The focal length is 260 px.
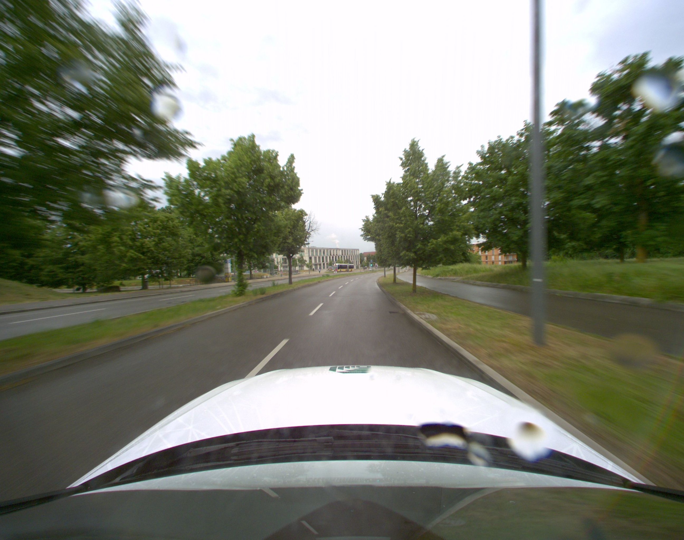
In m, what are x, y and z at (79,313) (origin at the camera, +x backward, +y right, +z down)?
(-10.13, -10.60, 1.76)

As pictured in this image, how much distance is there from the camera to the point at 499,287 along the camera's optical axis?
1412 cm

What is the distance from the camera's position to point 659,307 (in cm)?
666

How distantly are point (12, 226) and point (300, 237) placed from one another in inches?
737

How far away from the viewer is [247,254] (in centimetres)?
1342

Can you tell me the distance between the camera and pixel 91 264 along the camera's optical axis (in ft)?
70.9

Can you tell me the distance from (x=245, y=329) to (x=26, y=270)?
36538mm

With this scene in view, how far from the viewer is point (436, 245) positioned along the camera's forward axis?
11213mm

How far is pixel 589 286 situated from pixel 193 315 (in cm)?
1380

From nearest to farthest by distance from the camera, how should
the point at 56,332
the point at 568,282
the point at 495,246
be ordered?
1. the point at 56,332
2. the point at 568,282
3. the point at 495,246

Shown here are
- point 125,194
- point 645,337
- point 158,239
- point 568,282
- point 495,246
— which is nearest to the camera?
point 645,337

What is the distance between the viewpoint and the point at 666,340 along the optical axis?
4.30 m

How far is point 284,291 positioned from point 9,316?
1137cm

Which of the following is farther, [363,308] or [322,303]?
[322,303]

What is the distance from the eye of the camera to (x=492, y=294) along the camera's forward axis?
11.2 metres

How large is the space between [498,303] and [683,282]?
13.6 feet

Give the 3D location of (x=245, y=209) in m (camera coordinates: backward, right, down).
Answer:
(-12.52, -4.96, -2.85)

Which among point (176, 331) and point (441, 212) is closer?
point (176, 331)

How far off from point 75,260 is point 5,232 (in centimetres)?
2790

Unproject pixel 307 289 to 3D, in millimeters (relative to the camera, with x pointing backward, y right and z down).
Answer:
(-19838, -3063, 1582)

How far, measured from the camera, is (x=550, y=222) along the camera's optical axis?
45.5 feet

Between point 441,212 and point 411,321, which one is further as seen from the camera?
point 441,212

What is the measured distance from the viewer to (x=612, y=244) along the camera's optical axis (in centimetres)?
1847
